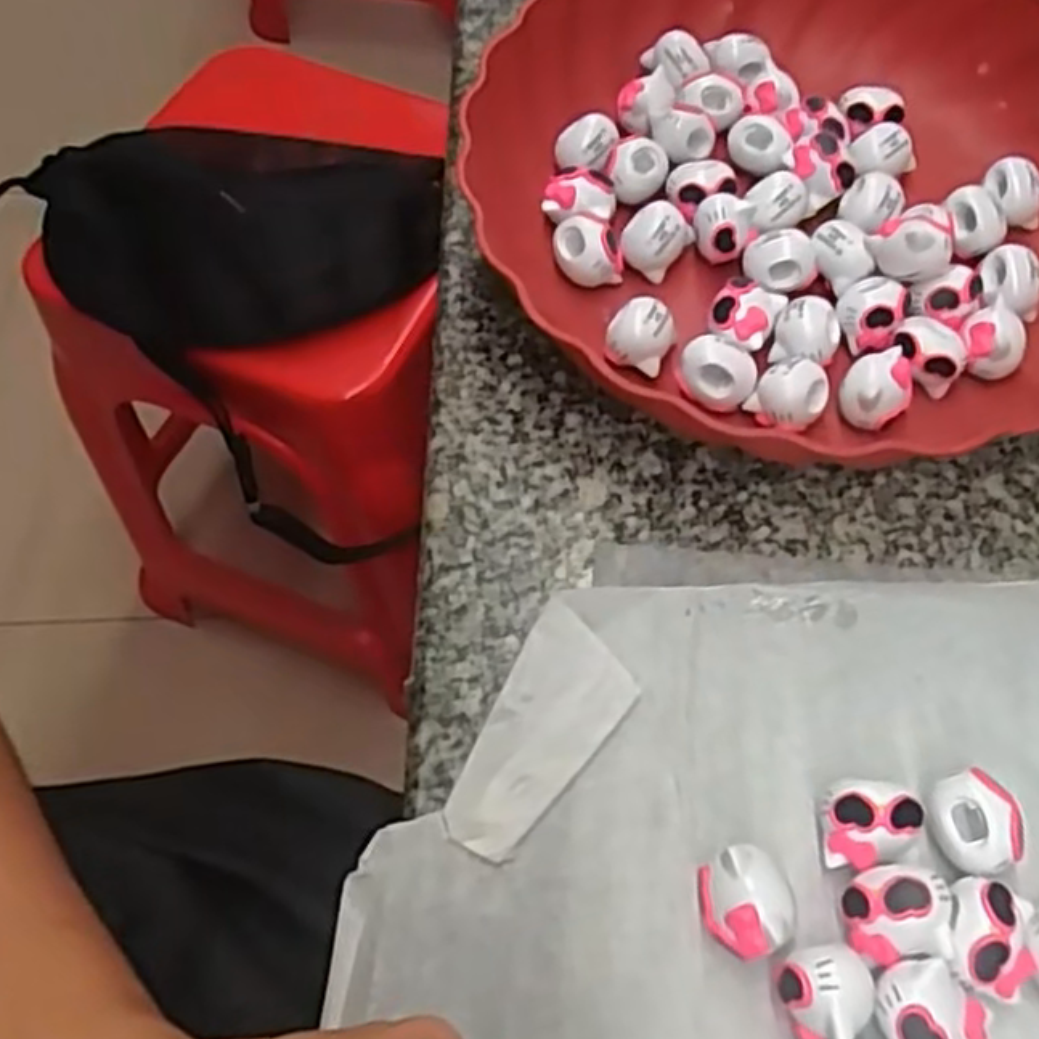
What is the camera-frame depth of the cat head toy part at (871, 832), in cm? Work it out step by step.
Edges: (819, 825), (924, 825)
True size parallel to the image plane ≈ 2.7 cm
Size in pixels = 924 - 819 = 105 px
Focal length ≈ 1030 px
Distance = focal length · true size / size in pixels = 1030 · 2.7 / 105 = 26.5 cm
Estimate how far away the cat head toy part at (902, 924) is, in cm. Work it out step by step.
Edges: (840, 915), (950, 915)
True size parallel to the image plane ≈ 2.7 cm
Size in pixels = 950 - 840 = 110 px
Distance = focal length · true size / size in pixels = 1030 · 2.7 / 110 = 25.3 cm
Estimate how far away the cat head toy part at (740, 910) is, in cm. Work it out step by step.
Edges: (745, 844), (745, 962)
True size parallel to the image plane ≈ 2.9 cm
Size in pixels = 962 - 844 = 118 px
Distance = focal length · true size / size in pixels = 1030 · 2.9 / 118 = 25.3 cm
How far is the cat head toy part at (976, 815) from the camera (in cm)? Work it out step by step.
Edges: (976, 768), (976, 876)
True size parallel to the image plane ≈ 2.8 cm
Size in pixels = 876 - 768 = 108 px
Distance = focal length · true size / size in pixels = 1030 · 2.8 / 108 = 26.7 cm
